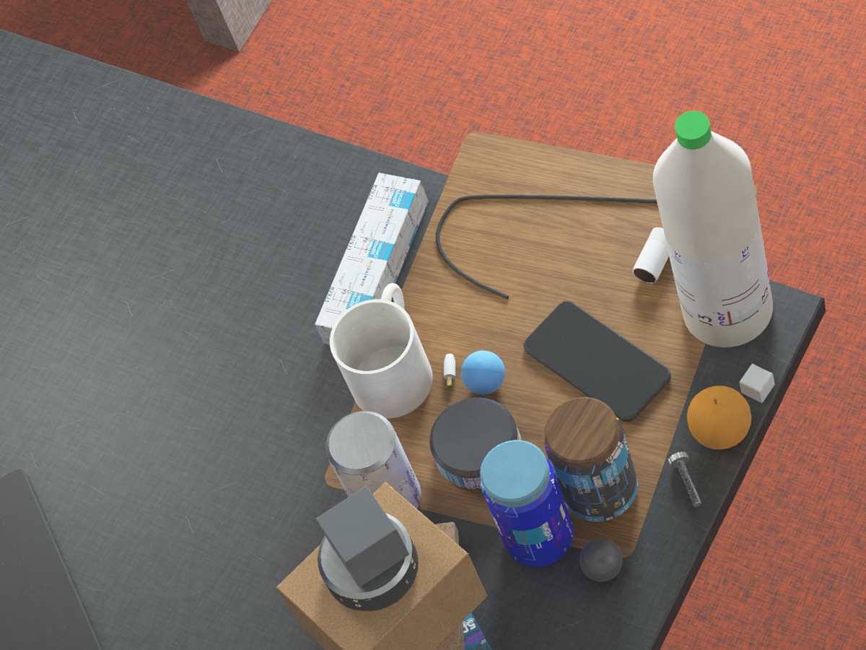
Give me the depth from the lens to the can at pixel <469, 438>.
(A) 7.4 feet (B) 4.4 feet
A
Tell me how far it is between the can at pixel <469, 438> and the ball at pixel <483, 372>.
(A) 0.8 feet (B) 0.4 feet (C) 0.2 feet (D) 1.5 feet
C
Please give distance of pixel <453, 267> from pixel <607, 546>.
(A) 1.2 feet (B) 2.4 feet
A
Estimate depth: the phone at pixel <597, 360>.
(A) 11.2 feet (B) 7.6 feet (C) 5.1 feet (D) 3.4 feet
B
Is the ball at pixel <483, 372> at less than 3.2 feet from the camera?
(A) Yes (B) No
B
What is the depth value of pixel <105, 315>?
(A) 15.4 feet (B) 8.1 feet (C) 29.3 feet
B
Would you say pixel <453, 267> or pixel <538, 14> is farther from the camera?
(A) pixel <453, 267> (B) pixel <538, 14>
B
